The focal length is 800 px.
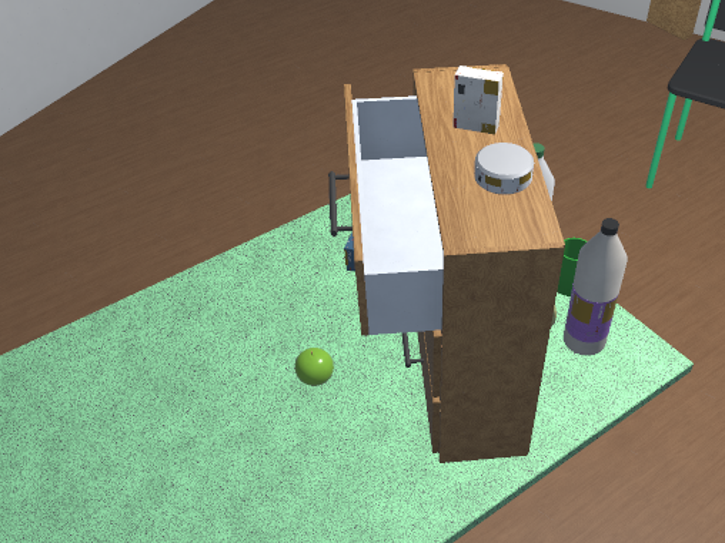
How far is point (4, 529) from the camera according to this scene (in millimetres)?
1386

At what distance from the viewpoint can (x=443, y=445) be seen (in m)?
1.381

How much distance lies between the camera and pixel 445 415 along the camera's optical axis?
1.319m

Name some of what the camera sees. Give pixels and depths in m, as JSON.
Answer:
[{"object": "can", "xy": [504, 168], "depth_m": 1.137}, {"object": "bottle", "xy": [595, 291], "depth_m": 1.454}, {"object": "box", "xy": [477, 99], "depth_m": 1.225}]

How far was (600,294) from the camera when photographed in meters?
1.456

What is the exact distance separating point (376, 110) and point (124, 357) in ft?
2.334

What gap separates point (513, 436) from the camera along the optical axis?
137.4 cm

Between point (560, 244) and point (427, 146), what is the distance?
0.939 ft

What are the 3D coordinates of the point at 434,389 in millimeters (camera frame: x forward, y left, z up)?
(1293, -117, -193)

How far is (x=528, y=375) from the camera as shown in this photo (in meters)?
1.255

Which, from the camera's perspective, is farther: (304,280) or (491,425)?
(304,280)

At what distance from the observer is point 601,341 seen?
1557 millimetres

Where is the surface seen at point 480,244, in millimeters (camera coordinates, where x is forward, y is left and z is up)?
(1078, -159, 37)

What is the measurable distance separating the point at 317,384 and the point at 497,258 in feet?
1.915

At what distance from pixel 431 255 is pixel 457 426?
11.67 inches

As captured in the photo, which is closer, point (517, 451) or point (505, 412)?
point (505, 412)

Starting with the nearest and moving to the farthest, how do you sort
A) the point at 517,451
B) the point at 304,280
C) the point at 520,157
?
the point at 520,157 < the point at 517,451 < the point at 304,280

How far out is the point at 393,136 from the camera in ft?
4.811
